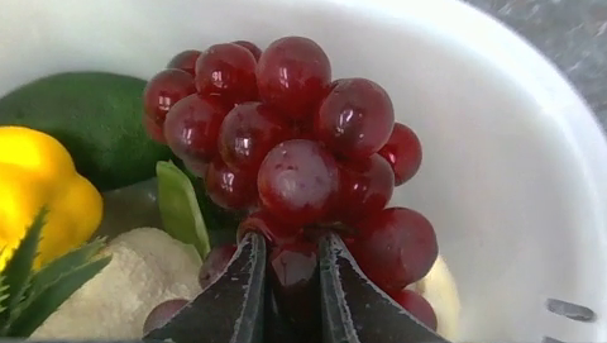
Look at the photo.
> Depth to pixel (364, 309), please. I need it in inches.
3.6 inches
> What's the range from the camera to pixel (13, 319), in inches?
6.0 inches
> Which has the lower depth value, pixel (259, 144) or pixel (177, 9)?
pixel (259, 144)
